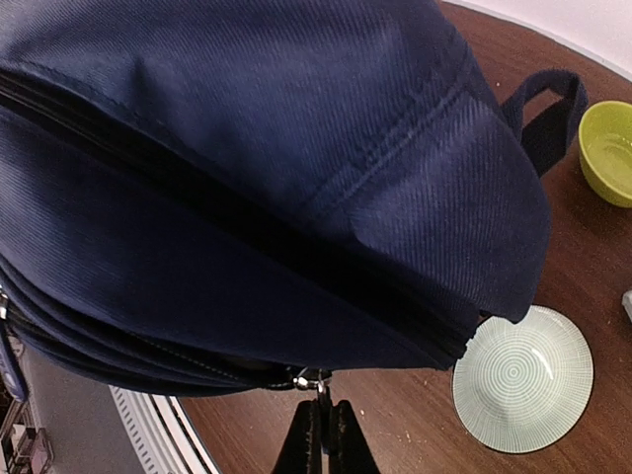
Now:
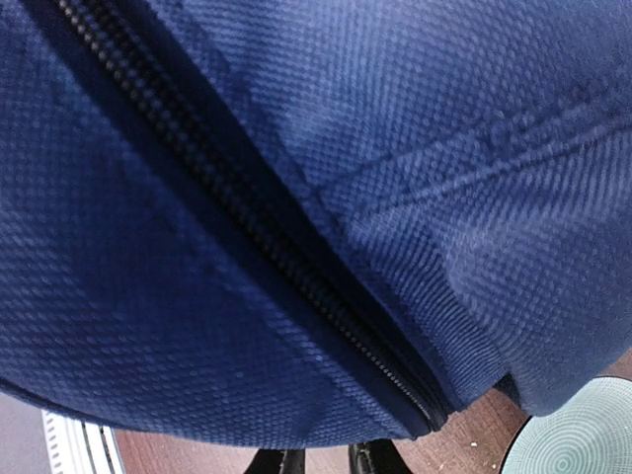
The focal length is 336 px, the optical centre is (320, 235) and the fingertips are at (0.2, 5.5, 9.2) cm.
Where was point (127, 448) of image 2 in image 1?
[197, 417]
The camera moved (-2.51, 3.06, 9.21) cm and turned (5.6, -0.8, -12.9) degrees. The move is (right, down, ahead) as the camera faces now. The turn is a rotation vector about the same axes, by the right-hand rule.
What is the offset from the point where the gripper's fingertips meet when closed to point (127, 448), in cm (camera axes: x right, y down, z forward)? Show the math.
Same point in image 1: (197, 417)
Lens distortion: too large to triangulate
Depth by eye ≈ 22.9 cm
Right of the camera ≈ -17.8 cm
Down from the camera ≈ 19.7 cm
From the fingertips = (right, down, depth) − fingertips = (-17.8, 19.7, 22.9) − (0.2, 5.5, 9.2) = (-18.0, 14.2, 13.7) cm
Would closing now pinch that exact spot? no
